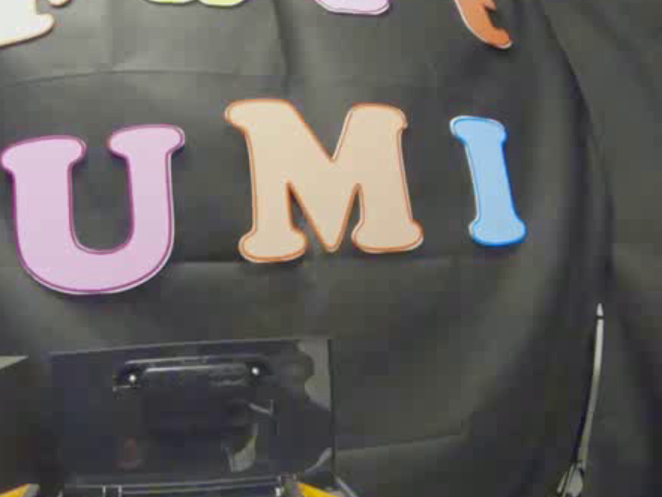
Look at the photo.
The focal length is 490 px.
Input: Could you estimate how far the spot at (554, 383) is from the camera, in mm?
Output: I'd say 950 mm.
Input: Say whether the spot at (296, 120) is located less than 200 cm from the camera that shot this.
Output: yes
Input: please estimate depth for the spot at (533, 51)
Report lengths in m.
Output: I'd say 1.079 m.
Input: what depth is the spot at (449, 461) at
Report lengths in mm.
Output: Depth: 855 mm.
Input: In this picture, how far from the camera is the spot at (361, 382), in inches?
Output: It's roughly 32.2 in from the lens.
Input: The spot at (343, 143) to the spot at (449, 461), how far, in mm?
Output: Roughly 699 mm.
